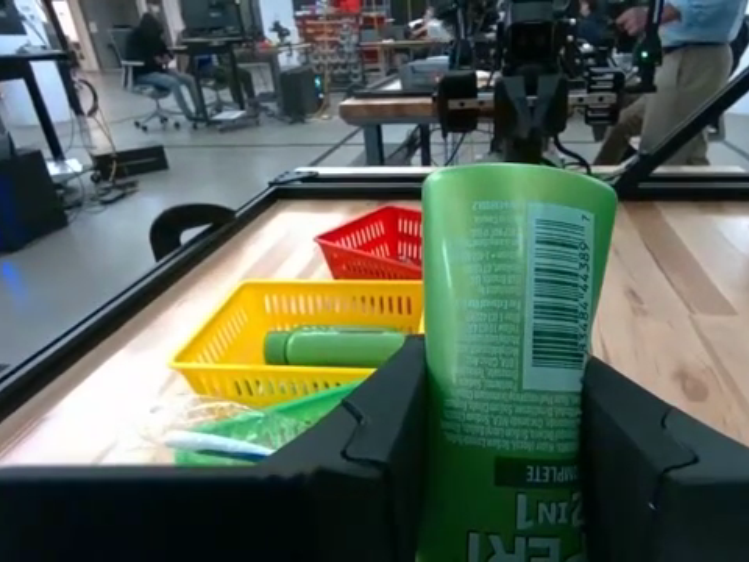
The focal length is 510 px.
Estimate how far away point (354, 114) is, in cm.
179.4
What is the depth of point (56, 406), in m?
0.387
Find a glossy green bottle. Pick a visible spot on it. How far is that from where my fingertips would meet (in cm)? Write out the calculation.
Where the fingertips would meet: pixel (489, 375), depth ~ 11.0 cm
Glossy green bottle: pixel (506, 359), depth ~ 8.2 cm
Ahead = object depth - fingertip depth = 8.2 - 11.0 = -2.8 cm
Right of the fingertips ~ 0.0 cm
Down from the fingertips ~ -0.7 cm
Straight-line distance = sqrt(ahead**2 + right**2 + down**2) = sqrt((-2.8)**2 + 0.0**2 + (-0.7)**2) = 2.9 cm
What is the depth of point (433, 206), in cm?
9.2
